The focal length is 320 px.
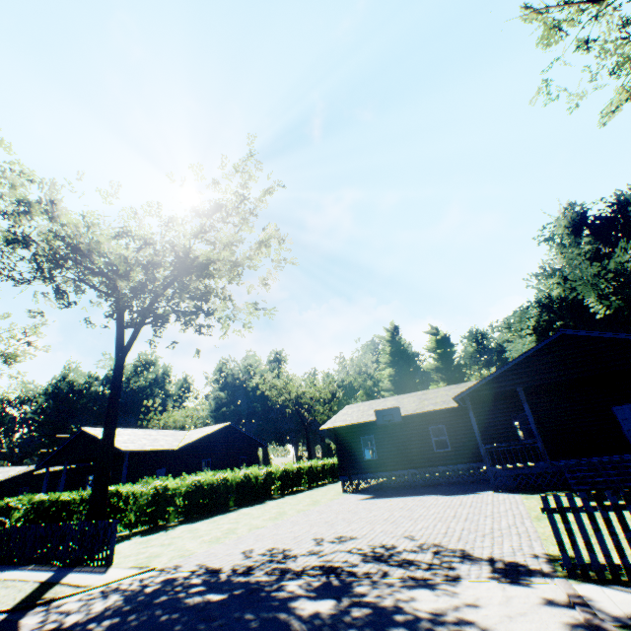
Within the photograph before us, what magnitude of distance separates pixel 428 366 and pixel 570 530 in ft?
185

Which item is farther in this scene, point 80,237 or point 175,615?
point 80,237

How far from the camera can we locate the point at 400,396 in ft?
89.7

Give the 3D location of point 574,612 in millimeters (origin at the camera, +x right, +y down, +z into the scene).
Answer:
(3522, 4045, 4293)

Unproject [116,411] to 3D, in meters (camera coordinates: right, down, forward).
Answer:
(-9.81, 4.75, 15.58)

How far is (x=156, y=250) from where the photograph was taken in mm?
18578

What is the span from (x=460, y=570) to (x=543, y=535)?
124 inches

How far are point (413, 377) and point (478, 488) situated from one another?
134 ft

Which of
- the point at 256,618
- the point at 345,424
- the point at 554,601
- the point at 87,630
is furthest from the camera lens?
the point at 345,424

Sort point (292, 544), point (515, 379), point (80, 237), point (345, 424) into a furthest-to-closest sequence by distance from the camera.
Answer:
1. point (345, 424)
2. point (80, 237)
3. point (515, 379)
4. point (292, 544)

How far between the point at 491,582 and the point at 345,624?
2865mm

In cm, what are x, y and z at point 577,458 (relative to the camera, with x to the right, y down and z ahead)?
(1257, 689, 1515)

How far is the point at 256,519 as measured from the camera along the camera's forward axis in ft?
52.1

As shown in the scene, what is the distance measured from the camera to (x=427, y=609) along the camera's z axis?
15.8 feet

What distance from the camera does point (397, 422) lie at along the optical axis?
74.2ft

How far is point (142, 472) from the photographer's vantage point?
27828mm

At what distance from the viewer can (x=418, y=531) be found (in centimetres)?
964

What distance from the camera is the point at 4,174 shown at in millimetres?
17250

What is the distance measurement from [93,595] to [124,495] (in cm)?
1045

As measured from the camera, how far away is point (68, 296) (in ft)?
61.4

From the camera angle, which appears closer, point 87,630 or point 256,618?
point 256,618

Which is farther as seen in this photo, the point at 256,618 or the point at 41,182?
the point at 41,182

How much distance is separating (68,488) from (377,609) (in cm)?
3946
